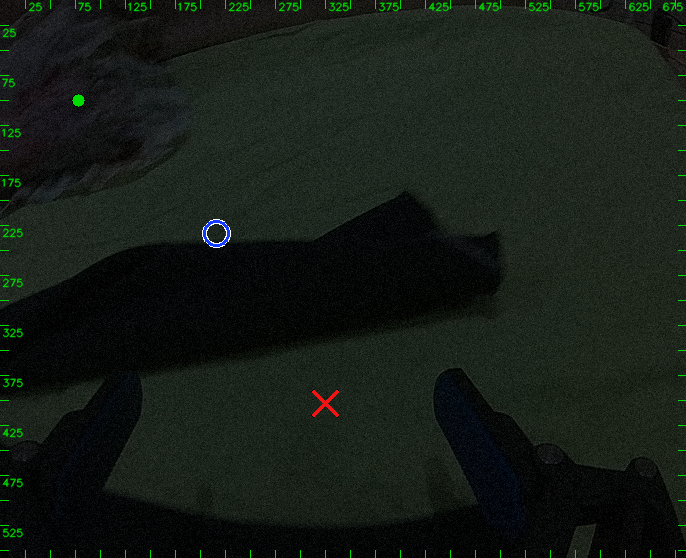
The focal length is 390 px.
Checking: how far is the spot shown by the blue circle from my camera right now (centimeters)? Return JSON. {"result_cm": 25.9}
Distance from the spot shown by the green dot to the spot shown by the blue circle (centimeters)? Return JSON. {"result_cm": 24.0}
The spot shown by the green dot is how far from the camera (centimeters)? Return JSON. {"result_cm": 30.3}
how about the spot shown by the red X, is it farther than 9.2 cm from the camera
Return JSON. {"result": true}
